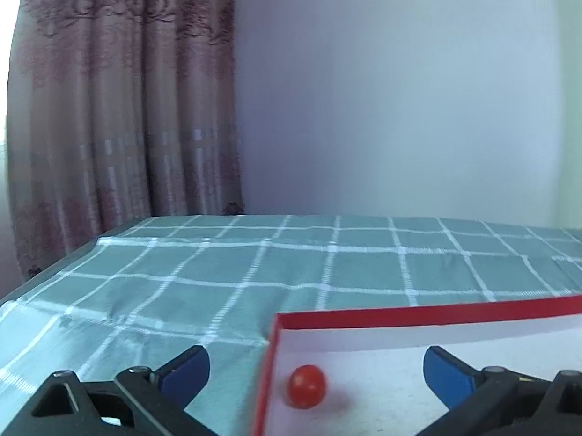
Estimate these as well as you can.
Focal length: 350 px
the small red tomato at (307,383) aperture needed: 0.025 m
